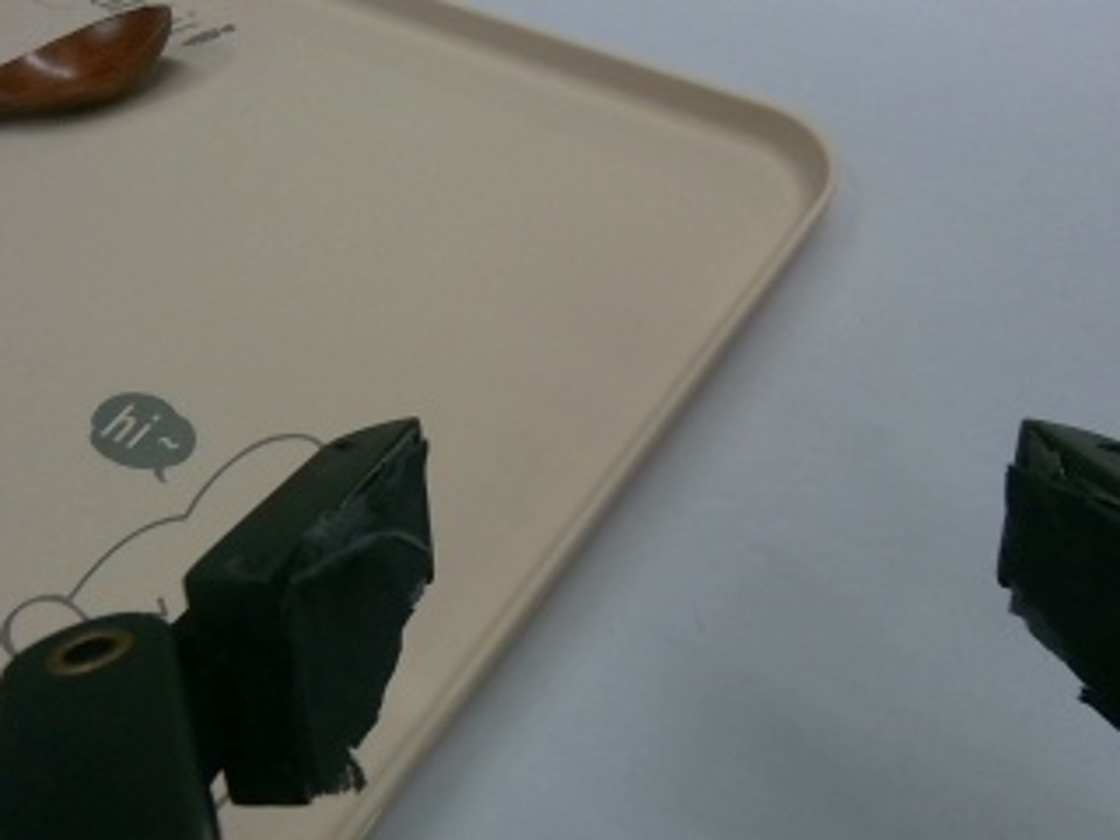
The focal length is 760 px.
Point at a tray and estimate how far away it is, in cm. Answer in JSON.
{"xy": [411, 215], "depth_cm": 23.0}
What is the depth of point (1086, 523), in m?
0.08
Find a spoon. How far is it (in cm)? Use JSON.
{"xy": [82, 71], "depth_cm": 26.1}
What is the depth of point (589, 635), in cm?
15.8
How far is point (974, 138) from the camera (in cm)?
24.5
